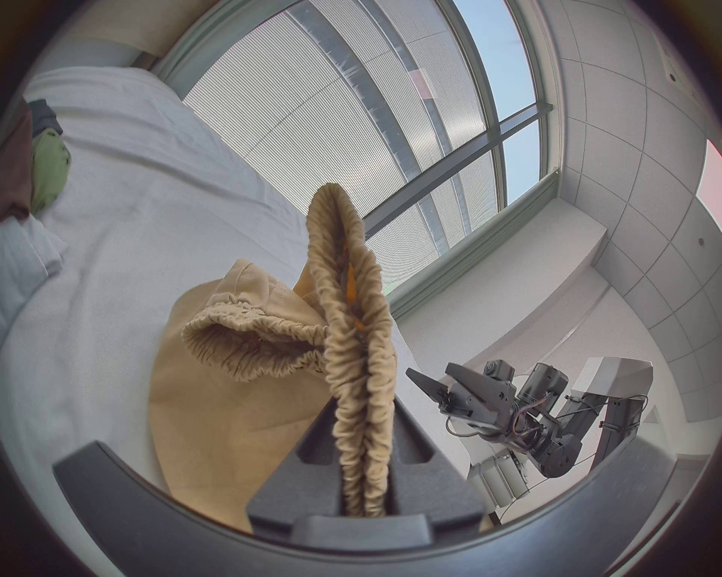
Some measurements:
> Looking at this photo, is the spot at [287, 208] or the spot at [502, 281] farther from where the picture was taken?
The spot at [502, 281] is the more distant one.
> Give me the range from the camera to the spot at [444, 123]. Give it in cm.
Roughly 106 cm.
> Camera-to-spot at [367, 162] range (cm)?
Around 113 cm.
